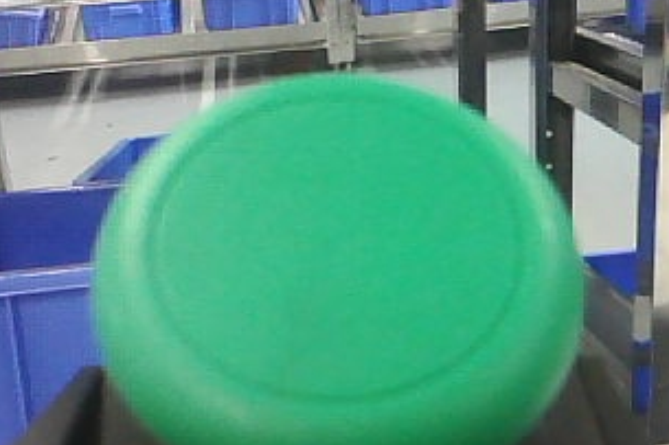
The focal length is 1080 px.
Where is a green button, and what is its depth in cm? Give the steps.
Pixel: (343, 286)
Endpoints: (95, 291), (580, 291)
Size in pixels = 580 - 95 = 485 px
True size ≈ 3.7 cm
Depth = focal length × true size / size in pixels = 1080 × 3.7 / 485 = 8.2 cm
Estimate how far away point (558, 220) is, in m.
0.086
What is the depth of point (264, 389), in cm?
7.7
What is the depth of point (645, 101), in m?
0.721
